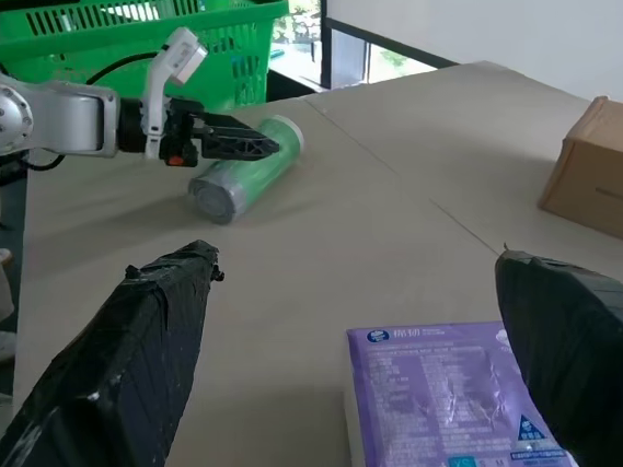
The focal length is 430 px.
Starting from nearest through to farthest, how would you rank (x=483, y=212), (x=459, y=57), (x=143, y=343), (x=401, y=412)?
(x=143, y=343), (x=401, y=412), (x=483, y=212), (x=459, y=57)

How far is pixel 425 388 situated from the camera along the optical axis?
200mm

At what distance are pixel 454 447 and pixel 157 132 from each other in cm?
30.5

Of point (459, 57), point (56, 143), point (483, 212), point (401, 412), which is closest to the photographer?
point (401, 412)

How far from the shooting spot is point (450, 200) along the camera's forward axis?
1.479ft

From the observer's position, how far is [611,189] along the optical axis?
395 mm

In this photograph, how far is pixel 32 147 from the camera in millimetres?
331

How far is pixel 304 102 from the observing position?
657 millimetres

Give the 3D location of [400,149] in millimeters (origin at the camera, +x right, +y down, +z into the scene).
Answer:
(110, -104, 534)

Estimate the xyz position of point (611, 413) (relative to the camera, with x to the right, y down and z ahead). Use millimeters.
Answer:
(45, 27, 64)

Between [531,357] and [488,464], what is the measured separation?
11.7cm

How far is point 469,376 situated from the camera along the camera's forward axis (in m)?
0.205

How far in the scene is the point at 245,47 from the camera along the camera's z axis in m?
0.617

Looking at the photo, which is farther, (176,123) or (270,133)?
(270,133)

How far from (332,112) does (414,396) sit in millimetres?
498

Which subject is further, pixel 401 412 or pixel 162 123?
pixel 162 123

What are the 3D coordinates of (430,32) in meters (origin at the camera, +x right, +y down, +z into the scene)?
(0.267, -0.451, 0.959)

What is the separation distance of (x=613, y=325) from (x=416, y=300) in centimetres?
28.4

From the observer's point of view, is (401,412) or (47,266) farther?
(47,266)

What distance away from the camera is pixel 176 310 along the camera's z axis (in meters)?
0.076

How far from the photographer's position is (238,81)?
64.9cm

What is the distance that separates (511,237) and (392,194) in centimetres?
12.5

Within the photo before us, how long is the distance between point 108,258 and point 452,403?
315 millimetres
